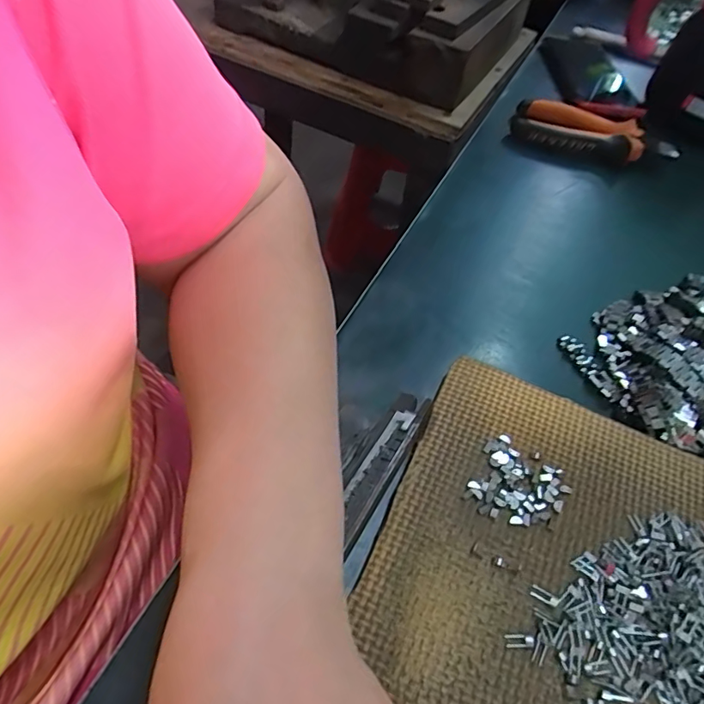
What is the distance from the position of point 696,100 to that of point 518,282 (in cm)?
28.6

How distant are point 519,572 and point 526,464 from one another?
0.183ft

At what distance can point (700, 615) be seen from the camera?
0.234 meters

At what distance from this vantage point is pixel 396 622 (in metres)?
0.225

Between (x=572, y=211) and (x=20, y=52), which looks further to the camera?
(x=572, y=211)

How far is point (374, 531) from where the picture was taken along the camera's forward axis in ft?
0.835

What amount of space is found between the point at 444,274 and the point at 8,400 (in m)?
0.286

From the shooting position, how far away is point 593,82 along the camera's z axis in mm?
749

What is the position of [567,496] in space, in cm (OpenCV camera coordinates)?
(11.2, 7.5, 26.8)

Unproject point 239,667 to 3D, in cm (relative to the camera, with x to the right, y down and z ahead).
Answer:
(-3.1, 8.7, 14.2)

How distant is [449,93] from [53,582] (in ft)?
1.675

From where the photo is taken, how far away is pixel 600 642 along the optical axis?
0.228 meters

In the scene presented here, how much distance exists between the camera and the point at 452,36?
1.597 feet

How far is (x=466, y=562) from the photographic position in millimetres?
244

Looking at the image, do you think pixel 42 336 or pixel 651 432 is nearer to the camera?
pixel 42 336

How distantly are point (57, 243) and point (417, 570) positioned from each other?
0.197 m

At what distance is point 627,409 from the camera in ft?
1.008

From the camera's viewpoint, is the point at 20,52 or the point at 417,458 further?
the point at 417,458

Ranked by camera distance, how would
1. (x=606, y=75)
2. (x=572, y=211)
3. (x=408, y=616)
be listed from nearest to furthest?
(x=408, y=616) < (x=572, y=211) < (x=606, y=75)

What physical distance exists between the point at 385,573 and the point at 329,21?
0.549 meters

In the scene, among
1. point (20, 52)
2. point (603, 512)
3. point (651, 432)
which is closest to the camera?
point (20, 52)

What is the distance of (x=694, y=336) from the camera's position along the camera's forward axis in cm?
31.9

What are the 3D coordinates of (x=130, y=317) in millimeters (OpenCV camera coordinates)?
(-76, -12, 178)
